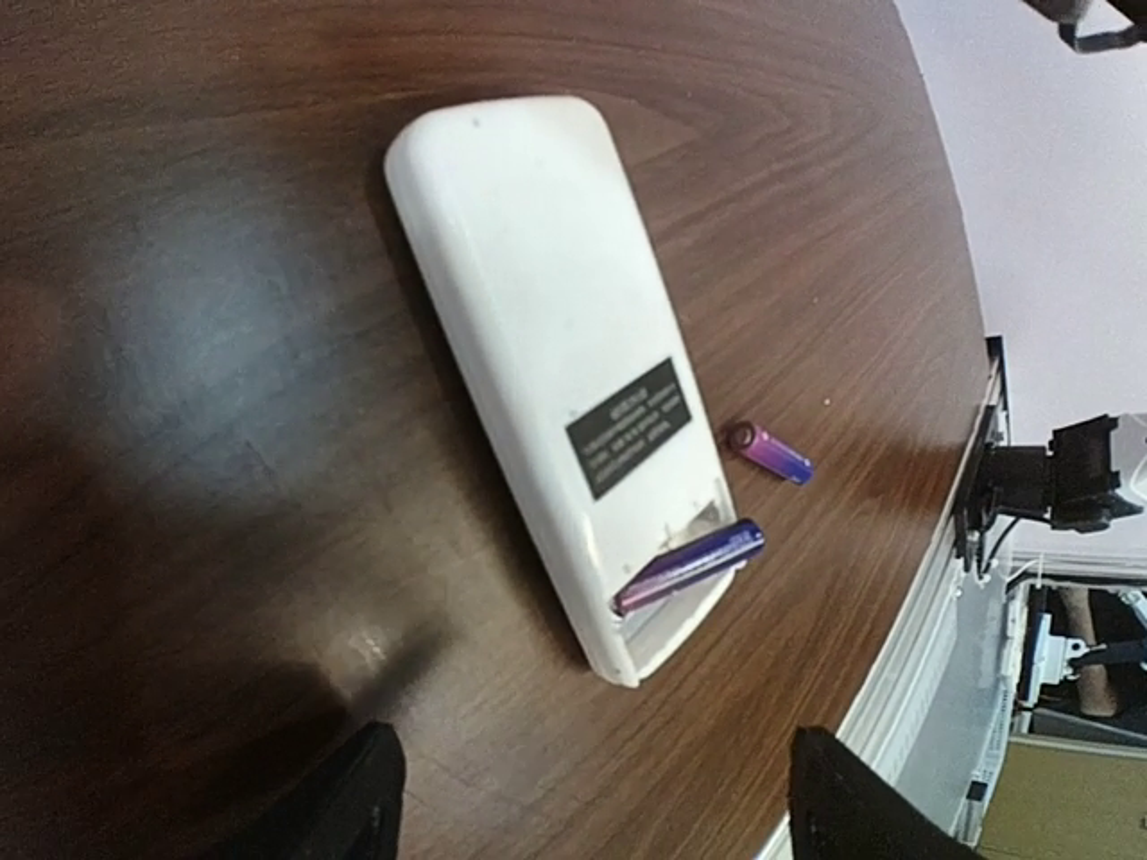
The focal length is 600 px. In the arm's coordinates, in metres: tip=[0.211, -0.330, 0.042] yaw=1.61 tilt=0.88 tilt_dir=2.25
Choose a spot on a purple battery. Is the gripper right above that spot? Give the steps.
Purple battery: pixel (750, 439)
Going straight down, the gripper lands at: (472, 700)
Offset right in the image ~ 0.092 m
Offset up in the image ~ 0.060 m
Image right, in the arm's axes = (cos(yaw), sin(yaw)) = (cos(1.61), sin(1.61)) = (-0.039, 0.999)
Image up, in the arm's axes = (-sin(yaw), cos(yaw)) = (-0.999, -0.039)
Move = offset right * image right + offset up * image up = 0.092 * (-0.039, 0.999) + 0.060 * (-0.999, -0.039) = (-0.064, 0.090) m
Target = tip + move = (0.211, -0.330) + (-0.064, 0.090) = (0.147, -0.240) m
Length of the move = sqrt((-0.064)**2 + 0.090**2) = 0.110 m
Lined up (within 0.02 m)? 0.110 >= 0.02, so no
